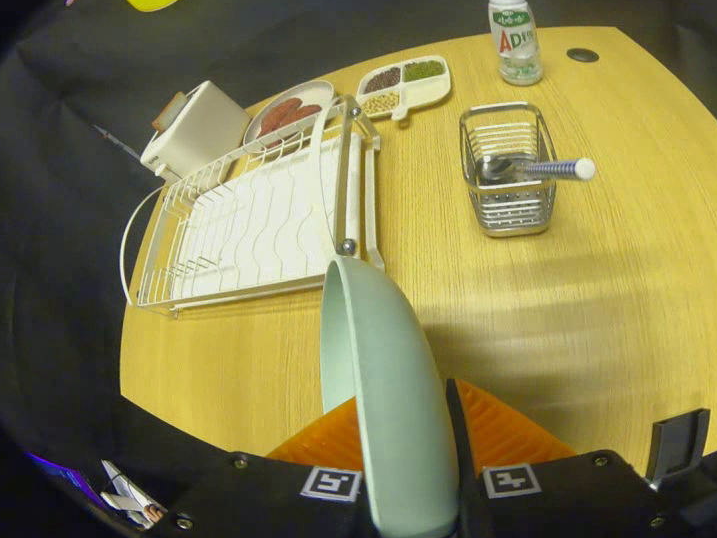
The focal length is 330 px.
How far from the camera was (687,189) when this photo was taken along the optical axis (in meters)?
0.200

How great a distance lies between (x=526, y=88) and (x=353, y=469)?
51.3 cm

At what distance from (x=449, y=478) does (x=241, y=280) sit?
0.419m

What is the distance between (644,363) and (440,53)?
25.36 inches

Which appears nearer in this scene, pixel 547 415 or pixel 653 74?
pixel 547 415

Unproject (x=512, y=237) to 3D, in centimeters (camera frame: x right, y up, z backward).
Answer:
(14.7, 3.5, -29.0)

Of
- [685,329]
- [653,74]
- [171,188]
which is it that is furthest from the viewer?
[171,188]

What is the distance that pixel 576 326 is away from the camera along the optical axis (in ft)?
0.750

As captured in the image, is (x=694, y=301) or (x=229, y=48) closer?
(x=694, y=301)

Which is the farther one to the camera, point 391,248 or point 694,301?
point 391,248

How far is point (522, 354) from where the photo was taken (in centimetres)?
24.5

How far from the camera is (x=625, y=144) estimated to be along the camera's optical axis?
0.836ft

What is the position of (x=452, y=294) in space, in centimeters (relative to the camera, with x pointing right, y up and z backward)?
(8.8, -2.8, -29.9)

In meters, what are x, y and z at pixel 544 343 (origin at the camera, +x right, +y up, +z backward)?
(0.153, -0.075, -0.238)

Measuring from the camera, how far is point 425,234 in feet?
1.115

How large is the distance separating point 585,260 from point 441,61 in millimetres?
451

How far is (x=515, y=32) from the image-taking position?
266 millimetres

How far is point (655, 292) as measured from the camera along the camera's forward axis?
0.197m

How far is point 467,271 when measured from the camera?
300 millimetres

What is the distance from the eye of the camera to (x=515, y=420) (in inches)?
3.54

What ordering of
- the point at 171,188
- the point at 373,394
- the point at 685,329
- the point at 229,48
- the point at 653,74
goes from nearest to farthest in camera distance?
the point at 373,394, the point at 685,329, the point at 653,74, the point at 171,188, the point at 229,48

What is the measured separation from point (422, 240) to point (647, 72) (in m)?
0.482

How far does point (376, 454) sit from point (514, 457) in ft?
0.130
